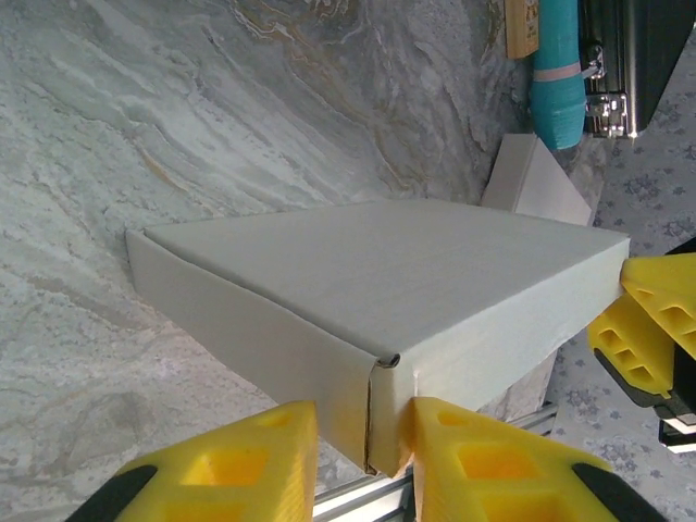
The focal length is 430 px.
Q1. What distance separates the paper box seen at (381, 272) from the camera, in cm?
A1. 13.0 cm

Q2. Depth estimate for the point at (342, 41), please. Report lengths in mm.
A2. 220 mm

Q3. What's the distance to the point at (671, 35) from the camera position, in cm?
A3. 44.8 cm

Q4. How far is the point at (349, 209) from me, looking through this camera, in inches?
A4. 9.1 in

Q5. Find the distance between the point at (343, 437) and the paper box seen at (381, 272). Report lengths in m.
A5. 0.051 m

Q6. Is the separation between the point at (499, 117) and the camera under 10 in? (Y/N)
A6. N

